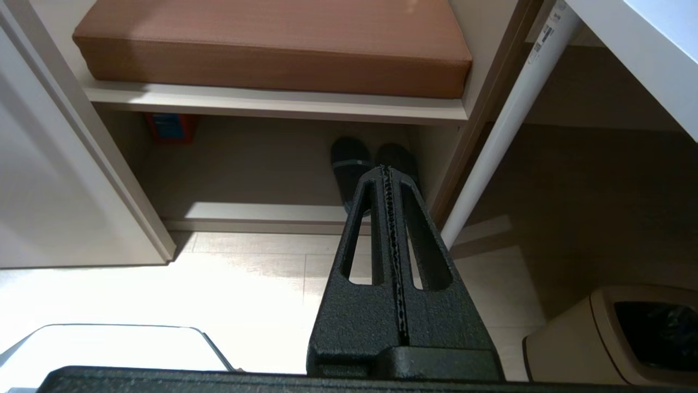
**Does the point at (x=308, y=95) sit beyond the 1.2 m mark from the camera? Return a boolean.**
False

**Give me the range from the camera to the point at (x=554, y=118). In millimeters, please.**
Around 1270 mm.

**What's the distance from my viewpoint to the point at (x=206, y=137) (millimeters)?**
About 1021 mm.

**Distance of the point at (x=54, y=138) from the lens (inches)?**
About 21.3 in from the camera.

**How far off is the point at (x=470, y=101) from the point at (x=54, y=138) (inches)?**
Estimated: 27.2 in.

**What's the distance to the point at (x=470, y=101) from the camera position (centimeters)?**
63.8 cm, roughly.

